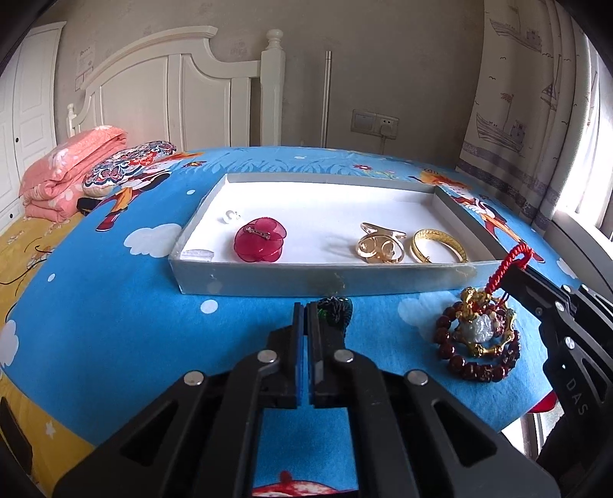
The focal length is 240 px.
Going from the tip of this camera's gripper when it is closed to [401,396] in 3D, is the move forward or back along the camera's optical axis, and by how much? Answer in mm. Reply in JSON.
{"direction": "back", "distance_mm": 68}

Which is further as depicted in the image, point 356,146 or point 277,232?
point 356,146

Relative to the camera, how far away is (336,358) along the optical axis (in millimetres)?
75

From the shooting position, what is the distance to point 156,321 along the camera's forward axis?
0.136 metres

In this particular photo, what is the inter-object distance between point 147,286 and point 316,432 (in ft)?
0.531

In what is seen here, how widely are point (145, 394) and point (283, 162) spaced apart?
1.380 feet

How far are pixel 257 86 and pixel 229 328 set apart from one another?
887 millimetres

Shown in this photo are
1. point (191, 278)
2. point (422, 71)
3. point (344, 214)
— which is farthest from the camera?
point (422, 71)

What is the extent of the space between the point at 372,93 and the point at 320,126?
0.244 metres

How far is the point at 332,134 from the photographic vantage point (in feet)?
2.690

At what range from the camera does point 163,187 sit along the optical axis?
322 millimetres

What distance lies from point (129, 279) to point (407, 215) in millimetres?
308

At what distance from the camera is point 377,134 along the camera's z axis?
0.791 m

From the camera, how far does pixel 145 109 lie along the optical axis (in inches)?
30.33

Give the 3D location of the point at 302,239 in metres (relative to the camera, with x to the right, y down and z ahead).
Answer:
(-0.003, -0.012, 0.217)

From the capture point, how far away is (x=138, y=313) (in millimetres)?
138

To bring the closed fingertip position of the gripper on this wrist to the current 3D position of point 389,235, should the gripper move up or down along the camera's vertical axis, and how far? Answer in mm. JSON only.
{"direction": "up", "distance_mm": 48}

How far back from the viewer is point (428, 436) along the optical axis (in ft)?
0.132

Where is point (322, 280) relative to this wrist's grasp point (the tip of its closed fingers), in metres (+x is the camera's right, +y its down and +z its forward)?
(0.011, -0.016, 0.023)

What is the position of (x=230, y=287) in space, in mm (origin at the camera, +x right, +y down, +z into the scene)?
(-51, 24, 153)

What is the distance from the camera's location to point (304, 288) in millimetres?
158

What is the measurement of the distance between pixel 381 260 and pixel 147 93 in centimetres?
121.0

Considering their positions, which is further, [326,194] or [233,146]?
[233,146]

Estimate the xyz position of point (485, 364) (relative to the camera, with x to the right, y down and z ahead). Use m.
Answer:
(0.115, 0.072, 0.106)

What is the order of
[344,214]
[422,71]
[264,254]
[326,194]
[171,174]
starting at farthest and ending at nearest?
[422,71]
[171,174]
[326,194]
[344,214]
[264,254]

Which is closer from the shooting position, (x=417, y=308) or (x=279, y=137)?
(x=417, y=308)

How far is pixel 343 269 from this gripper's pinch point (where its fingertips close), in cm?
3.8
